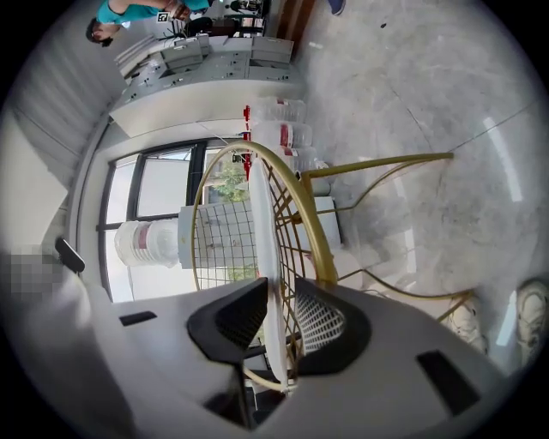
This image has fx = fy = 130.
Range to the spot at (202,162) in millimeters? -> It's about 1266 mm away.
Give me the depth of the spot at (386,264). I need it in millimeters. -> 423 mm, roughly.
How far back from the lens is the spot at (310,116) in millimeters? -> Looks like 851 mm.
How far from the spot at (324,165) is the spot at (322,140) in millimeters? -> Around 206 mm.
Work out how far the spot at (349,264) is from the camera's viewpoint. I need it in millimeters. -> About 604 mm.
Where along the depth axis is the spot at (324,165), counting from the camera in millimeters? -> The camera is 713 mm from the spot at (324,165).
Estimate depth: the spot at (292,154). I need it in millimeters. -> Maybe 798 mm.
